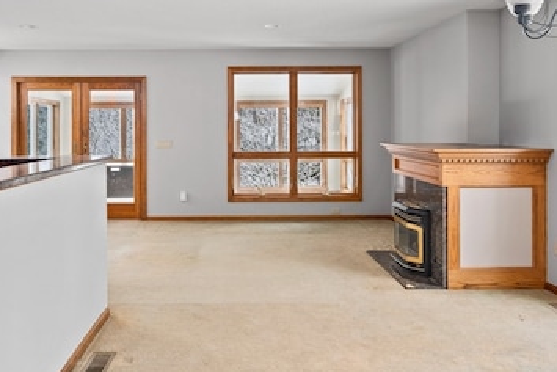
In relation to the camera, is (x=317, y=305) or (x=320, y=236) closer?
(x=317, y=305)

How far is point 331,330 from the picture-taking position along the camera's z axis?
3334 mm

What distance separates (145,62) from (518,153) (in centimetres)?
469

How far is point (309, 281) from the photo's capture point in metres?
4.34

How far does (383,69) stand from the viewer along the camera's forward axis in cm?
705

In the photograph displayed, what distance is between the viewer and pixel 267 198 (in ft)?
23.3

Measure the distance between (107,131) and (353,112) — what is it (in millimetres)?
3390

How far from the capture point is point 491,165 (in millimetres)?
4196

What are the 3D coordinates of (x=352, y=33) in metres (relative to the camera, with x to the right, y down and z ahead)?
(0.83, -1.74, 5.84)

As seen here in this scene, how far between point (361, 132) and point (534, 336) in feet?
13.7

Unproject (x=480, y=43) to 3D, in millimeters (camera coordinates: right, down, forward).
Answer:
(1836, -1313, 4780)

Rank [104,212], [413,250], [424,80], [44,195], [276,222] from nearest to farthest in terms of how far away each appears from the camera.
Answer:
[44,195] → [104,212] → [413,250] → [424,80] → [276,222]

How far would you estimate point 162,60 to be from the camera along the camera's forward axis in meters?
6.76

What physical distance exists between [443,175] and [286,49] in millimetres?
3404

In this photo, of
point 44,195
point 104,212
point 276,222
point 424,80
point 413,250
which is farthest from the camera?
point 276,222

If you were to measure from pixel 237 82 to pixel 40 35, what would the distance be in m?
2.57

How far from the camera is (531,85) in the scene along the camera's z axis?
4334 millimetres

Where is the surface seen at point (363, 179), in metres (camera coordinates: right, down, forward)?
(1.13, -0.11, 7.20)

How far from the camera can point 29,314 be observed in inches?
85.0

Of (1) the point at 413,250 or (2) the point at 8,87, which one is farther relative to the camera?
(2) the point at 8,87

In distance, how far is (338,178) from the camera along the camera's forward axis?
724cm

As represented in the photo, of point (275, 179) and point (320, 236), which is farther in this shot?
point (275, 179)

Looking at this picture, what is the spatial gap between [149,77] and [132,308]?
3976 millimetres
